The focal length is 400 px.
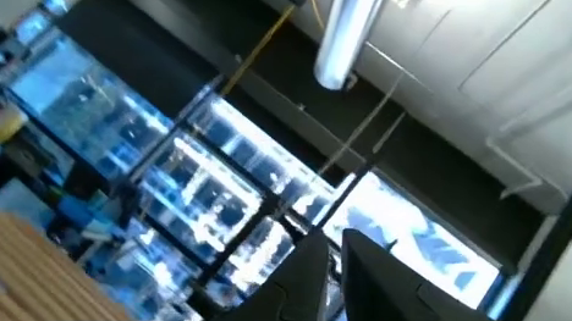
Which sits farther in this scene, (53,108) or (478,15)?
(53,108)

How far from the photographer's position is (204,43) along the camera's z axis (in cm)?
304.6

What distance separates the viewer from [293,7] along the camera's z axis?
2968mm

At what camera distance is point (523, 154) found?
2.715m

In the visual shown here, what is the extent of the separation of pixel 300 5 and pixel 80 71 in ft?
5.520

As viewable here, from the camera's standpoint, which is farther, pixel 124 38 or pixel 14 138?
pixel 124 38

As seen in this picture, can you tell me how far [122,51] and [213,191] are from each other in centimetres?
125.3

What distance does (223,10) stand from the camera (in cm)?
309.7

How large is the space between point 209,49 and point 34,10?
1.229 metres

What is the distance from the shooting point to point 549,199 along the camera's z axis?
291.2 centimetres

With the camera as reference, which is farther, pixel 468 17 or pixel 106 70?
pixel 106 70

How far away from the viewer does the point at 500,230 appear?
301.5 cm

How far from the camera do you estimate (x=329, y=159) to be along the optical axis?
3046 millimetres

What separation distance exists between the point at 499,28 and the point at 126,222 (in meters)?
2.663

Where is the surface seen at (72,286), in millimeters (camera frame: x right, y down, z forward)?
(-240, 142, 441)

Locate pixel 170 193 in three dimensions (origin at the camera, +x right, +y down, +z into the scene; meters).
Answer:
(-0.867, 0.250, 2.984)

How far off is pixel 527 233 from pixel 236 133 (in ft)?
7.908

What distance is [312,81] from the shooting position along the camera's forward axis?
3.063 meters

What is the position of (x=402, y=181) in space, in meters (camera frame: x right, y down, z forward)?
(0.898, 0.161, 3.019)

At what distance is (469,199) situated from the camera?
9.960ft

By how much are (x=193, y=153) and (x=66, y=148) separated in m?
0.856
